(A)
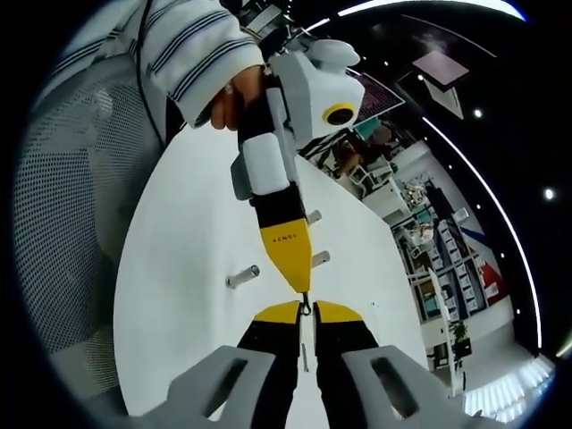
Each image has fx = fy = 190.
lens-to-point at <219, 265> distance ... 9 inches
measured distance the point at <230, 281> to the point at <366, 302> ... 16 inches
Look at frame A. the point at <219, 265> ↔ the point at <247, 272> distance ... 2 inches
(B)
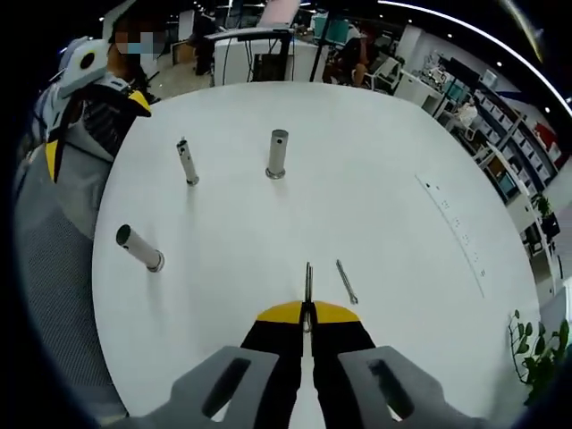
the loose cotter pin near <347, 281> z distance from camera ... 7 inches
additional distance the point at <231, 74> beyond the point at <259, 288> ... 51 inches
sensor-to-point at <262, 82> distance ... 18 inches
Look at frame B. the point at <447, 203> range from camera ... 12 inches
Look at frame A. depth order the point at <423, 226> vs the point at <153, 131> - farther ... the point at <423, 226>
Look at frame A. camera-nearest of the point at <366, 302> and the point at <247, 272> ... the point at <247, 272>
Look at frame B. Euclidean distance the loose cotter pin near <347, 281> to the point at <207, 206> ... 7 inches
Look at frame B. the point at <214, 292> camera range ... 6 inches
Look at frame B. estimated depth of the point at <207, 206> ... 8 inches
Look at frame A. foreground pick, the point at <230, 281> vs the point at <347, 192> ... the point at <230, 281>
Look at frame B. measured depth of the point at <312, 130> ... 13 inches
